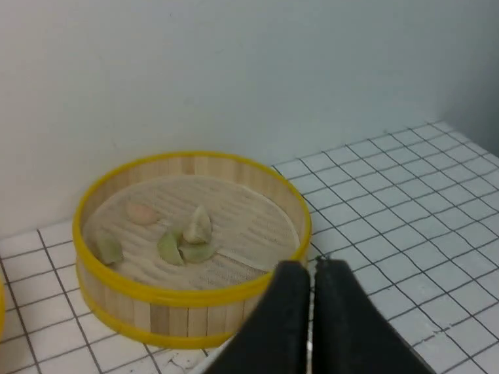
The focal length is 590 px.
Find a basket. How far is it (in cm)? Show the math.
Position in the image: (173, 312)
Endpoints: (74, 250), (307, 250)
Apparent size = 307 - 74 = 233 px
True size ≈ 23.1 cm
Distance = focal length × true size / apparent size = 590 × 23.1 / 233 = 58.5 cm
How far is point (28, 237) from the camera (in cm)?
68.5
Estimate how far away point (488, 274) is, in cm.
73.4
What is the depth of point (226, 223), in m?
0.684
